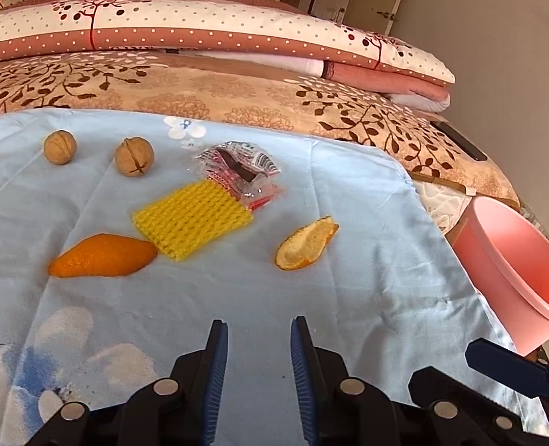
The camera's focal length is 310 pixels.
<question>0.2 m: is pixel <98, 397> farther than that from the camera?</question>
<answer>no</answer>
